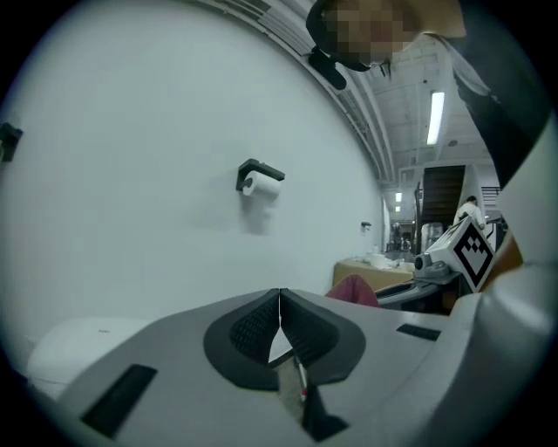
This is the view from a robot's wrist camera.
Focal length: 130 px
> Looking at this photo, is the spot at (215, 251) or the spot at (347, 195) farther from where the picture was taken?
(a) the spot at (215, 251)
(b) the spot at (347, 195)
b
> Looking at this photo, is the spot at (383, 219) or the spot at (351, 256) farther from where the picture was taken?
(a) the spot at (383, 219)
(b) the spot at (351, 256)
a
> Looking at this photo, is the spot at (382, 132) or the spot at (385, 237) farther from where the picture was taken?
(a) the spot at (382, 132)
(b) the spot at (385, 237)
b
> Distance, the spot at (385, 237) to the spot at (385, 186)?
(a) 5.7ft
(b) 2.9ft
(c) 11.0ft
a
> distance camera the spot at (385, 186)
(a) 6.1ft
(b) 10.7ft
b
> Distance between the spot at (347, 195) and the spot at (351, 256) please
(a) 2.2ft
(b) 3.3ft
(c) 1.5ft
a
